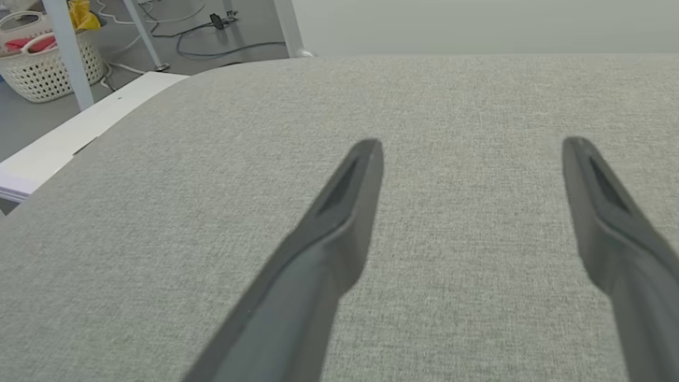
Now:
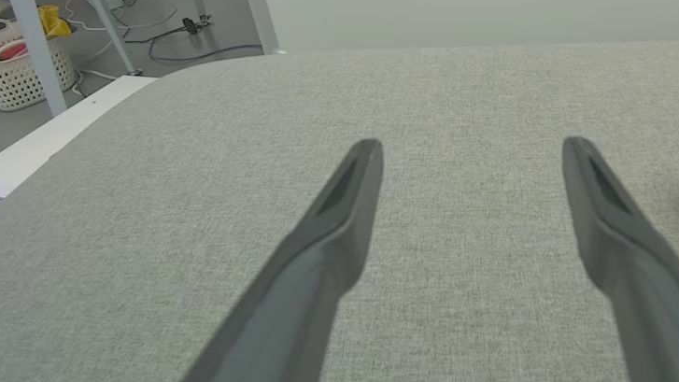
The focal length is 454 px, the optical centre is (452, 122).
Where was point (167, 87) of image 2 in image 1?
[188, 91]
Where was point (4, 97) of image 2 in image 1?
[34, 89]
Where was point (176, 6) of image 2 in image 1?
[204, 1]
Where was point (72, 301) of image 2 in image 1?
[77, 327]
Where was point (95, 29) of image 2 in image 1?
[125, 23]
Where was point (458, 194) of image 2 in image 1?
[490, 225]
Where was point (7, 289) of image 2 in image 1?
[12, 309]
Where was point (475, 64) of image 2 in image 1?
[507, 76]
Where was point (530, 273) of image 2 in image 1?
[572, 322]
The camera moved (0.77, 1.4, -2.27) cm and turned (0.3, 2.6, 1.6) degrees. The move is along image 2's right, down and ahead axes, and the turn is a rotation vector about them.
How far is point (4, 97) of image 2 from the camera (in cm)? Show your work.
In image 1: (34, 89)
Lens distortion: too large to triangulate
Depth by eye ≈ 116.1 cm
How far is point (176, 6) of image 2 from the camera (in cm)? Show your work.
In image 1: (204, 1)
Lens distortion: small
Without the rotation = (204, 1) rotated by (-0.3, -2.6, -1.6) degrees = (174, 8)
Disparity in x = 174 - 176 = -2 px, too small to triangulate
Depth by eye ≈ 173.6 cm
